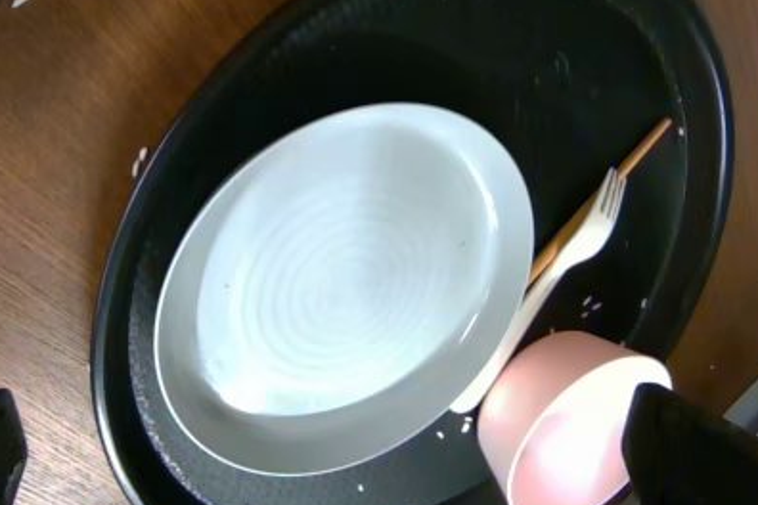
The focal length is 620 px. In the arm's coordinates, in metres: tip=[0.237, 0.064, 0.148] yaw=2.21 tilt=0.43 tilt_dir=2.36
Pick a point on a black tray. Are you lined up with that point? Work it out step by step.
Black tray: pixel (508, 20)
Going straight down, the gripper lands at: (159, 151)
Error right in the image ≈ 0.158 m
Error up in the image ≈ 0.036 m
Image right, in the arm's axes = (cos(yaw), sin(yaw)) = (cos(2.21), sin(2.21)) = (-0.597, 0.803)
Image up, in the arm's axes = (-sin(yaw), cos(yaw)) = (-0.803, -0.597)
Move = error right × image right + error up × image up = 0.158 × (-0.597, 0.803) + 0.036 × (-0.803, -0.597) = (-0.123, 0.105) m
New position = tip + move = (0.237, 0.064) + (-0.123, 0.105) = (0.114, 0.169) m
Length of the move = √((-0.123)² + 0.105²) = 0.162 m
Lined up (within 0.02 m)? 0.162 ≥ 0.02, so no
